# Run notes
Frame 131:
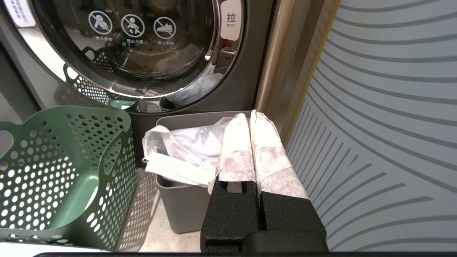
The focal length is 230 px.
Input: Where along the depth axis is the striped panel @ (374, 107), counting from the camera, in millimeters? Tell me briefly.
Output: 189 millimeters.
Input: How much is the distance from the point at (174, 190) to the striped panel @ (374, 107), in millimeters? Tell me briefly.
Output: Somewhere around 462 millimeters.
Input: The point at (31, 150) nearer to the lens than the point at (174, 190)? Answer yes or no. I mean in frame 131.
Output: no
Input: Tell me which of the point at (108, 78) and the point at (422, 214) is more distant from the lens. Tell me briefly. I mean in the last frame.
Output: The more distant is the point at (108, 78).
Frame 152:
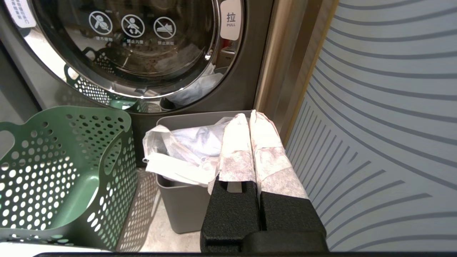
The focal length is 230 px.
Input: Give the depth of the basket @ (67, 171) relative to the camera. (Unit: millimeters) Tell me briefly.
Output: Roughly 790 millimeters from the viewpoint.
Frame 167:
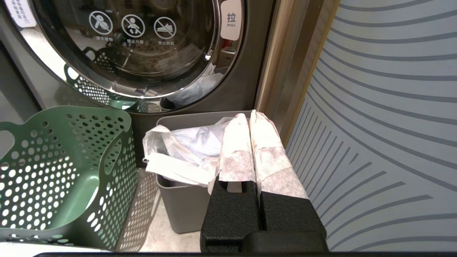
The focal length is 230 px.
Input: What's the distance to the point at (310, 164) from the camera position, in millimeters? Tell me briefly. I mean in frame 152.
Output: I'd say 293 millimeters.
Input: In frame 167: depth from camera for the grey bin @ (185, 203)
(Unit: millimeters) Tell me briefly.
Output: Depth: 597 millimeters.
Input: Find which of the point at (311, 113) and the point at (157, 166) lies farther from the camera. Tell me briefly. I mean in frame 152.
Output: Looks like the point at (157, 166).
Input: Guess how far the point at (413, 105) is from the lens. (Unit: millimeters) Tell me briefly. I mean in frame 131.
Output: The camera is 164 millimeters from the point at (413, 105).
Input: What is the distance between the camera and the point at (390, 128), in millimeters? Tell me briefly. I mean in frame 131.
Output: I'd estimate 178 millimeters.
